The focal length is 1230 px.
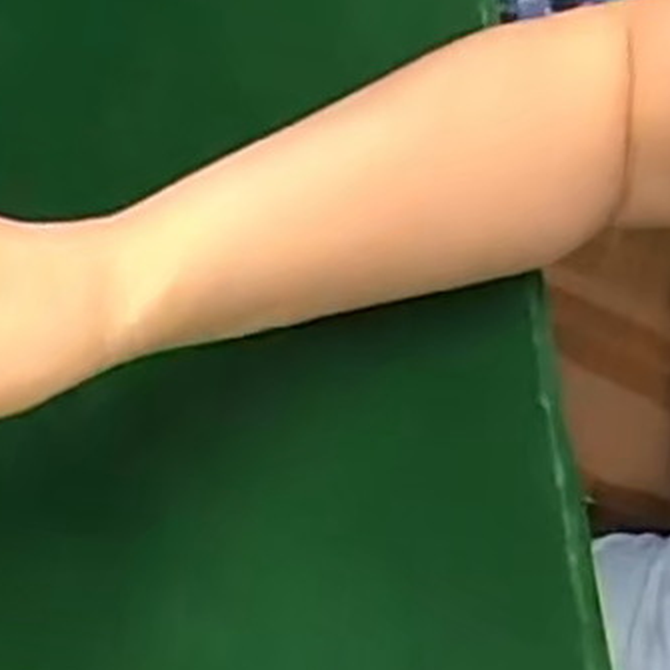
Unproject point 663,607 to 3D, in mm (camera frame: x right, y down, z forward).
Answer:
(158, 130, 598)

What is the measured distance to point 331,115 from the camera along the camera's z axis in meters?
0.383

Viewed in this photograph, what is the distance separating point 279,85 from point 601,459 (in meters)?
0.290

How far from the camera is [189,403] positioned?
14.92 inches

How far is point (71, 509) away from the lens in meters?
0.373

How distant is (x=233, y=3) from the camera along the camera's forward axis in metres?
0.651

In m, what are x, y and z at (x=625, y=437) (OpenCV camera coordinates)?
(0.165, 0.058, 0.701)

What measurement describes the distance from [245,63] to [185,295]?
0.395 m

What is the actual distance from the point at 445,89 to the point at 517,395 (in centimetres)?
10.2

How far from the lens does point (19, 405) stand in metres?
0.301

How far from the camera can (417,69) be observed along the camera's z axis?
39.1cm

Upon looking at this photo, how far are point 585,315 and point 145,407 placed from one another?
12.75 inches

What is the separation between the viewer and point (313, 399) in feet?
1.269

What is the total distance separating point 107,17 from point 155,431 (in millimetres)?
342

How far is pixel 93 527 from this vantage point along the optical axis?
1.225ft

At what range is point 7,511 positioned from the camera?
37.3 cm

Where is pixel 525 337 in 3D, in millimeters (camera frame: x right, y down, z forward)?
(64, 1, 412)
